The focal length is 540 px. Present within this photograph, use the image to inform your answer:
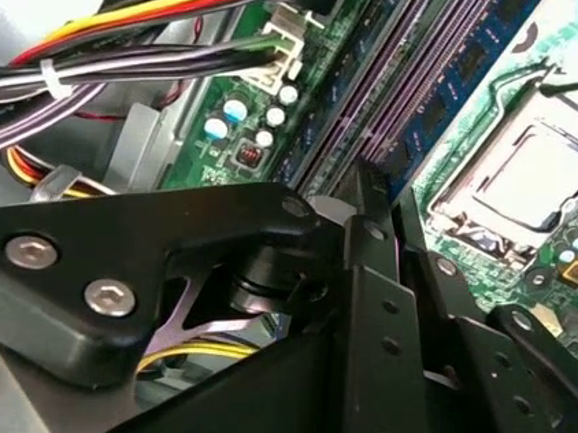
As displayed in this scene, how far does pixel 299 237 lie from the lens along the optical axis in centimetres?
11.7

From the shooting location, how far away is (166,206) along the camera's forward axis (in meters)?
0.099

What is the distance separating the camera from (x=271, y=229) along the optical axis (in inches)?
4.37

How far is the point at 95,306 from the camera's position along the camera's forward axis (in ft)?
0.239

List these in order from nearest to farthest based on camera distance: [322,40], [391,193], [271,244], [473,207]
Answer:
[271,244], [391,193], [322,40], [473,207]

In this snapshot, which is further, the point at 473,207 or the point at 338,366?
the point at 473,207

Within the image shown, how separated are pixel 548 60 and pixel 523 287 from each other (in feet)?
0.326

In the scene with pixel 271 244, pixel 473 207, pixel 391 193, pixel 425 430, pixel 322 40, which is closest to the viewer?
pixel 425 430

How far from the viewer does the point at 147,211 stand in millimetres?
95

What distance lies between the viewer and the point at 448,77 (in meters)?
0.154

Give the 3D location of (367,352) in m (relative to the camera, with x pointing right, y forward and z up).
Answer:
(0.012, 0.081, -0.021)

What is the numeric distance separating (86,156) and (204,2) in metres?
0.117

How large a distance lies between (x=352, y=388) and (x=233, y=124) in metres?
0.136

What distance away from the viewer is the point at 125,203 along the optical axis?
94mm

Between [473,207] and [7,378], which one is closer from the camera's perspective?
[7,378]

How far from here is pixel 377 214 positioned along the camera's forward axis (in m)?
0.139

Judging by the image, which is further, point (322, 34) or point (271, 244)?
point (322, 34)

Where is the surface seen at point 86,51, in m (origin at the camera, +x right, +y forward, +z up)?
(-0.047, 0.132, 0.039)

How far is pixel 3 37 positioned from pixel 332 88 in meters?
0.124

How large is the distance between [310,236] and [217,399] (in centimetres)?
5.4

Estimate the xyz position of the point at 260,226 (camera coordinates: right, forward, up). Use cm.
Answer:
(-0.5, 10.9, -0.2)

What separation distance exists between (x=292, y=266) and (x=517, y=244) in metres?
0.132

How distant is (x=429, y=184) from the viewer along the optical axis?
203 millimetres
